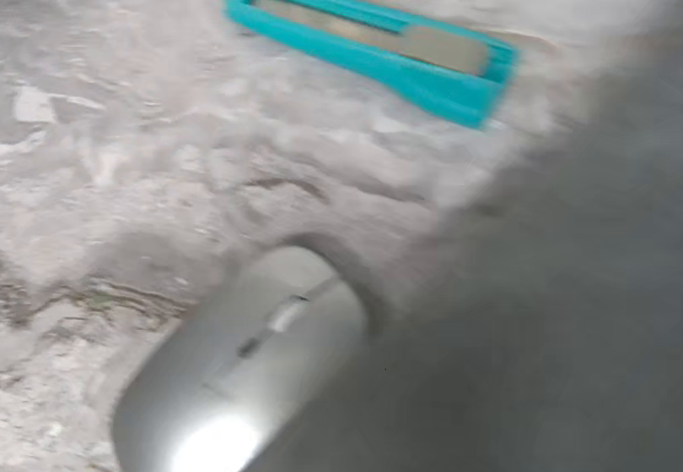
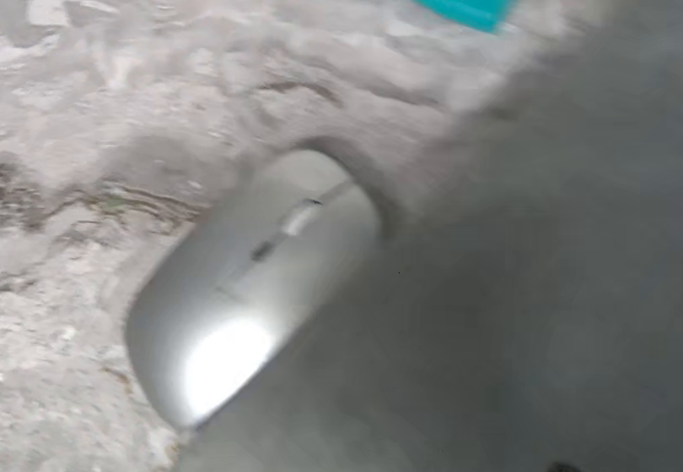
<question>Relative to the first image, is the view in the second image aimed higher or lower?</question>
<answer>Lower.</answer>
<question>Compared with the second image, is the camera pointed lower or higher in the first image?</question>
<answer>Higher.</answer>
